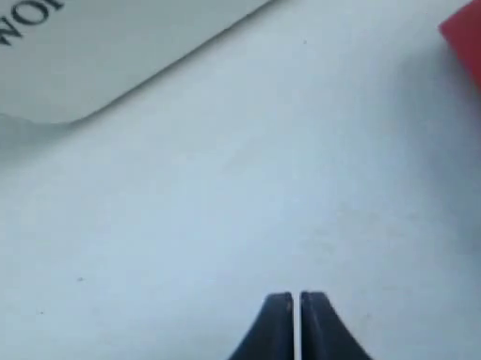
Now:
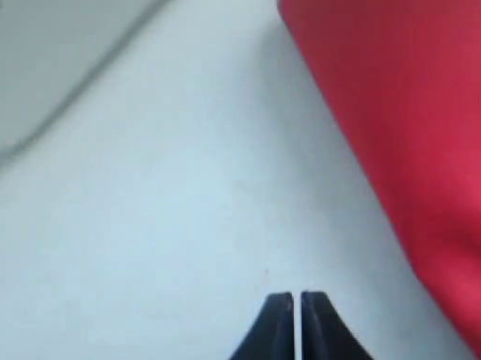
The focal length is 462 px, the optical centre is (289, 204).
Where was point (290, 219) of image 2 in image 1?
[398, 261]
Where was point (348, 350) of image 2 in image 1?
on the gripper
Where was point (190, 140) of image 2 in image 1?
[278, 150]
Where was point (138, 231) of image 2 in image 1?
[199, 246]
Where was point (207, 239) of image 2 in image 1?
[286, 268]
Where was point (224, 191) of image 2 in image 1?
[315, 215]
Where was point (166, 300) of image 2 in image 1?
[224, 333]
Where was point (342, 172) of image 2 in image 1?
[474, 215]
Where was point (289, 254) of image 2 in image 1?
[392, 303]
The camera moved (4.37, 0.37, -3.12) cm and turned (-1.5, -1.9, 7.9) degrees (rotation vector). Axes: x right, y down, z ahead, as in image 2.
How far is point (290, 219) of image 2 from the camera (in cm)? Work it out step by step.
Match in image 1: (398, 261)
Lens distortion: small
With the camera's turn undone = (398, 261) rotated by (1.5, 1.9, -7.9) degrees = (420, 233)
Shift in x = 420 − 290 = 130 px
Pixels from centre = 420 − 289 = 131 px
Depth = (focal length × move right − pixels from centre × move ahead) ÷ shift = (462 × 4.37 − 131 × (-3.12)) ÷ 130 = (2018.94 − (-408.72)) ÷ 130 = 2427.66 ÷ 130 = 18.7 cm
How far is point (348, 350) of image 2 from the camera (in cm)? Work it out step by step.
Match in image 1: it moves with the camera, so can't triangulate
Depth ≈ 8.8 cm
